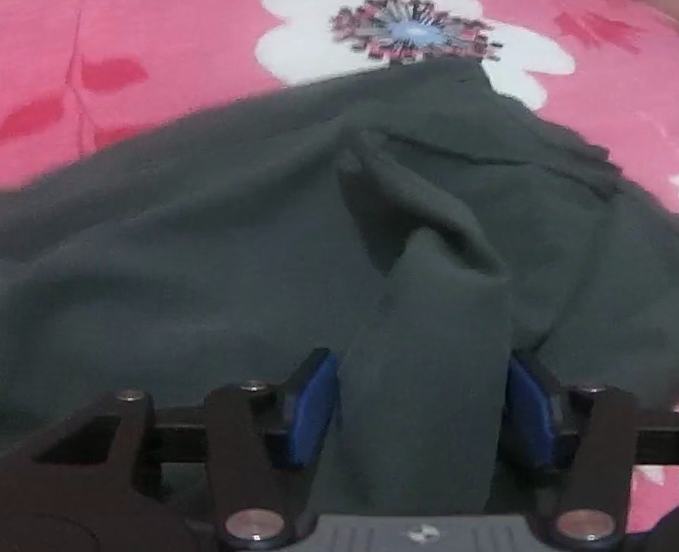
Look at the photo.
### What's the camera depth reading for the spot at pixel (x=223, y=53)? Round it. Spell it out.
thirty-six centimetres

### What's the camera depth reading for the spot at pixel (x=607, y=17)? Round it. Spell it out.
forty-nine centimetres

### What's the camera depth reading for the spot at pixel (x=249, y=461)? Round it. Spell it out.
eight centimetres

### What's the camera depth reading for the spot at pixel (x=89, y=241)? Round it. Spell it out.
nineteen centimetres

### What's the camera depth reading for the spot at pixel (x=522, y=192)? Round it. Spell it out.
twenty-three centimetres

